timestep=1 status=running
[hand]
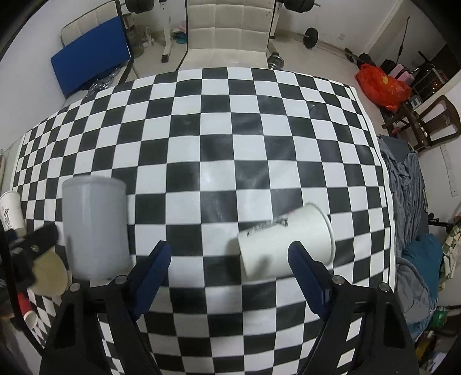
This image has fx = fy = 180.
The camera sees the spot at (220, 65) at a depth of sixty-five centimetres.
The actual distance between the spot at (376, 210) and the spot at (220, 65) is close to eighty centimetres.
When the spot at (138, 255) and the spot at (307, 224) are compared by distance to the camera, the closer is the spot at (307, 224).
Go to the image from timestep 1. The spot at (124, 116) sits twenty-four centimetres from the camera.
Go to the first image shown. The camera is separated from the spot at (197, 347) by eighteen centimetres.
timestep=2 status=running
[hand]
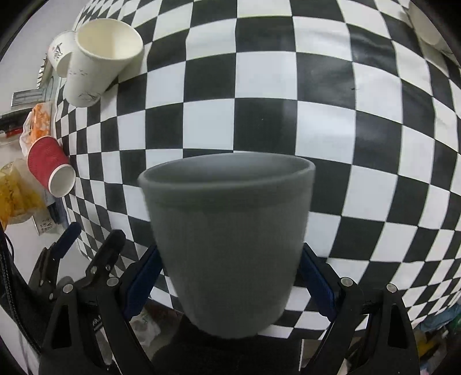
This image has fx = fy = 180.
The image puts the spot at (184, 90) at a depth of thirteen centimetres.
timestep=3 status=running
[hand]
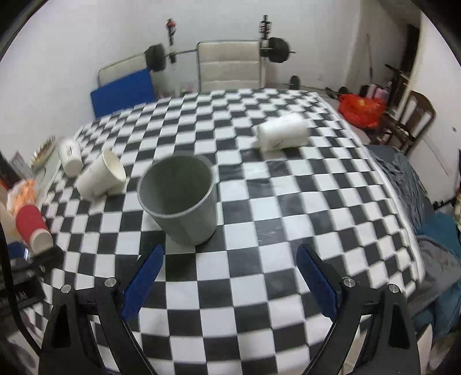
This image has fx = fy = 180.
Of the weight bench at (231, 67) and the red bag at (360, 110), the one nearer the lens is the weight bench.
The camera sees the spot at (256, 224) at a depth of twenty-six centimetres.
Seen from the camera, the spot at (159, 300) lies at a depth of twenty centimetres.
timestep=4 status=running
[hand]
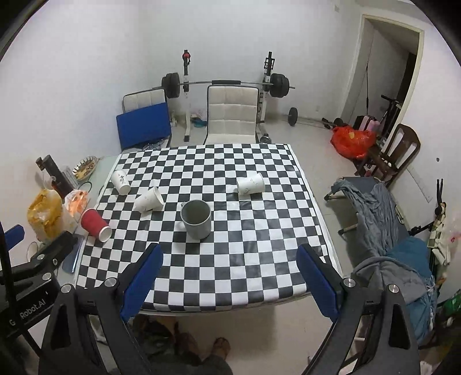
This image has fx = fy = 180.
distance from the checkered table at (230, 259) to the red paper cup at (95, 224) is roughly forty-seven centimetres
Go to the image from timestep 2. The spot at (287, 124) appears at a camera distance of eleven centimetres.
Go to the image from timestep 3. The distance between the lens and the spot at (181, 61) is one hundred sixty-one centimetres.
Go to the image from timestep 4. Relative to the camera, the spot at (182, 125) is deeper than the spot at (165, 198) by one hundred seventy-four centimetres.
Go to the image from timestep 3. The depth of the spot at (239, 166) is thirty-three centimetres.
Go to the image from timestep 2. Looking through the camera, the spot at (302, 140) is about eleven centimetres away.
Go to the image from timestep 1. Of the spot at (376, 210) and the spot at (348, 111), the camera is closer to the spot at (376, 210).
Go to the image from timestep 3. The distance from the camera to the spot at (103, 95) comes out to eighty-five centimetres.
